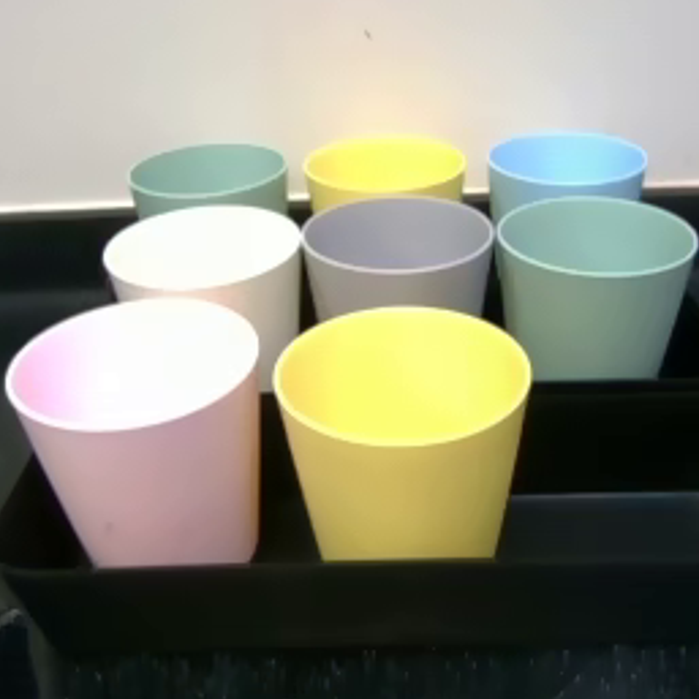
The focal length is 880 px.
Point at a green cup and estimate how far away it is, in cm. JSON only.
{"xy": [597, 251], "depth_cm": 36.0}
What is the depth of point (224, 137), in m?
0.471
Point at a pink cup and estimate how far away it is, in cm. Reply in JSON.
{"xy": [131, 382], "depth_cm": 29.7}
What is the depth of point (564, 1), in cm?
43.0
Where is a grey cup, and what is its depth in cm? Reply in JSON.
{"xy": [398, 248], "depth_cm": 37.0}
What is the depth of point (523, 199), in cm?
38.7
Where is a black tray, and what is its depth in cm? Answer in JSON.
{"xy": [670, 526], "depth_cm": 33.1}
